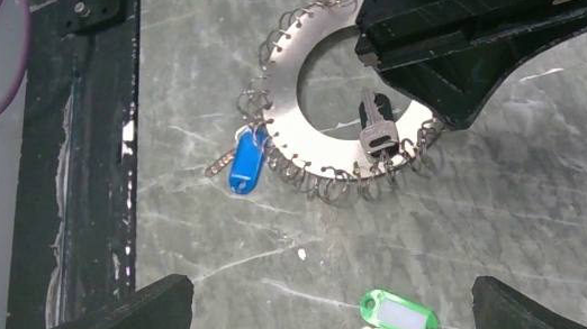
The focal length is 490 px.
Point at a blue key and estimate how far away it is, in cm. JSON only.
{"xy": [245, 165], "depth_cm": 34.7}
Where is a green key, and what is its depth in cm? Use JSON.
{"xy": [400, 320], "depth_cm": 28.7}
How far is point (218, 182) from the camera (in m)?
0.357
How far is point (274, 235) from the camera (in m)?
0.332
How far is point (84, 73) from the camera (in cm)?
42.7
